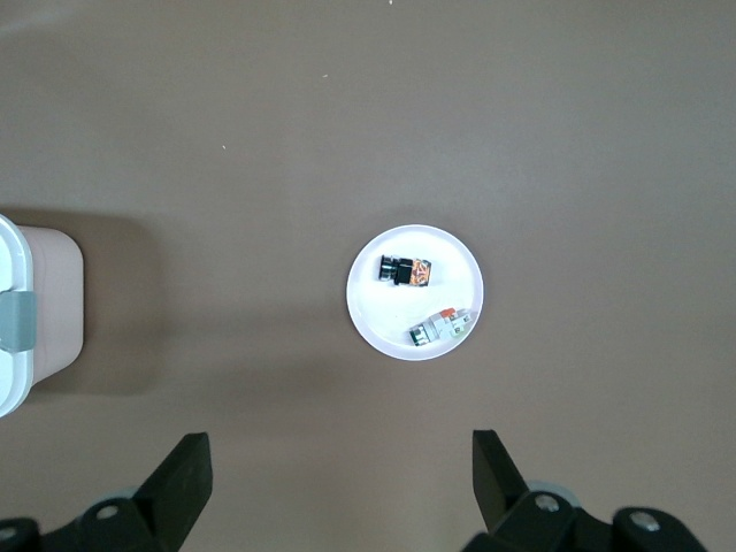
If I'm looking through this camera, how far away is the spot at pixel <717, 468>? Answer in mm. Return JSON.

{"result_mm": 639}

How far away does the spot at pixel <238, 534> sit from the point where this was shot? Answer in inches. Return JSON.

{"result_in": 25.7}

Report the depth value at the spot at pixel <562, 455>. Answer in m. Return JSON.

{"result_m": 0.639}

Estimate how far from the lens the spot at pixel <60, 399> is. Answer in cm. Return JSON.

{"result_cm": 63.9}

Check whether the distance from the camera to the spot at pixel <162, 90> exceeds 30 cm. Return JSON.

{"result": true}

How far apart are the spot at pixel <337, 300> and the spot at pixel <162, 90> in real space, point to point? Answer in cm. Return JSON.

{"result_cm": 37.2}

